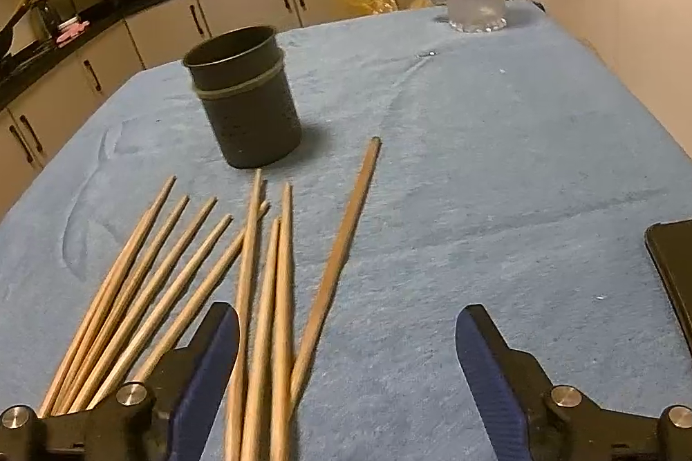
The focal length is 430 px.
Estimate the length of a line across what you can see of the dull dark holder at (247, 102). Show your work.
Real size ~ 7.1 cm
Opposite edges: (206, 116), (287, 82)
Size in pixels = sqrt((287 - 206)**2 + (116 - 82)**2) = 88 px
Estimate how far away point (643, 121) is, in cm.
28.9
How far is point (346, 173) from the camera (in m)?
0.319
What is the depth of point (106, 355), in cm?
21.6
